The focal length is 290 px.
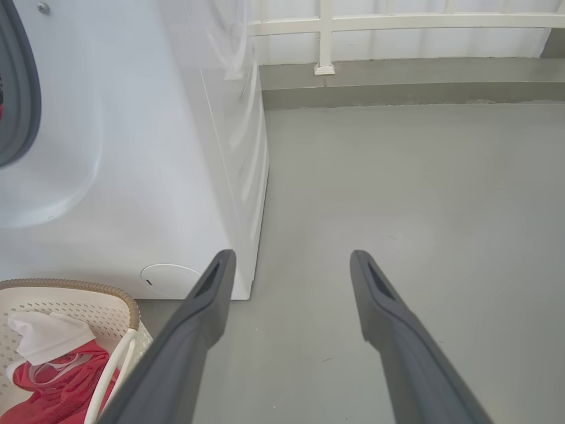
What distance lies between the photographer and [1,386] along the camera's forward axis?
0.414 m

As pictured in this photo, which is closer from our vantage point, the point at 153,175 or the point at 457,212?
the point at 153,175

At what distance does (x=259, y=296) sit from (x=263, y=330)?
65 mm

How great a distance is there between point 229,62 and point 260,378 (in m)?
0.459

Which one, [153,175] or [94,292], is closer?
[153,175]

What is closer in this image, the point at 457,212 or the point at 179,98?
the point at 179,98

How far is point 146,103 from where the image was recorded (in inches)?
10.12

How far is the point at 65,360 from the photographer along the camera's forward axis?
40.3cm

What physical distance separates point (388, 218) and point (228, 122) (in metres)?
0.429

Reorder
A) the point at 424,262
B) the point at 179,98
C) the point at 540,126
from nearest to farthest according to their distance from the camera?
the point at 179,98
the point at 424,262
the point at 540,126

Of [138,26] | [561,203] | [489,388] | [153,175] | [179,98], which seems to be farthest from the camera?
[561,203]

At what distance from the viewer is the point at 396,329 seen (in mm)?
74

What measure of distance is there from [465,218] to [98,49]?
70.0 centimetres

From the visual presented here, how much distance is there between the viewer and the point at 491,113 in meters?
0.964

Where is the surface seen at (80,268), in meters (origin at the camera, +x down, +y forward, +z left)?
(0.087, 0.438, 0.315)

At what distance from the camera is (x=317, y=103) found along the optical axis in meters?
1.059

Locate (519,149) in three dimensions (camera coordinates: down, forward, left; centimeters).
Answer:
(-17.6, 81.1, -66.6)

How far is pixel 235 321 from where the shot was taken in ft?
1.629

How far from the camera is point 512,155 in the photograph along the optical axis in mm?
793

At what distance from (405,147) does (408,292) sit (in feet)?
1.624

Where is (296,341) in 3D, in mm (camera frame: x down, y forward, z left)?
(214, 465, -23)

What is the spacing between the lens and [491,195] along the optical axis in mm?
686

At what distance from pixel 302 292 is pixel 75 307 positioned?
374 mm
